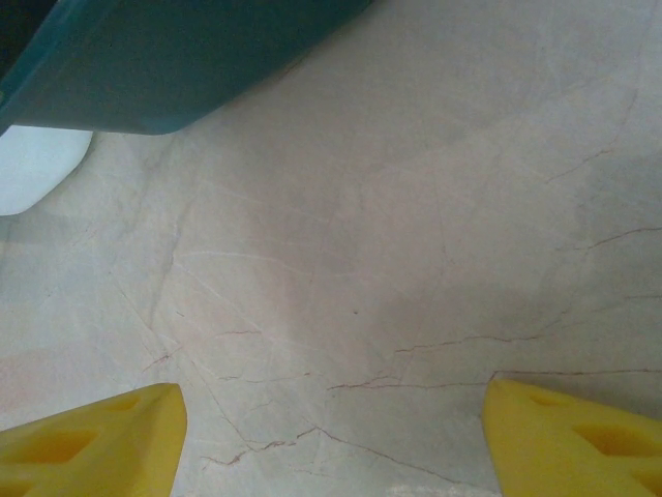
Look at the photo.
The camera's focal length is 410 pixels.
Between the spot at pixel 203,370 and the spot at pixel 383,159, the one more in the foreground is the spot at pixel 383,159.
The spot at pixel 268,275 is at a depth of 13.7 cm.
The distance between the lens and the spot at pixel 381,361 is 11.3 cm.
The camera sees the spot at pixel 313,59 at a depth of 12.0 cm.
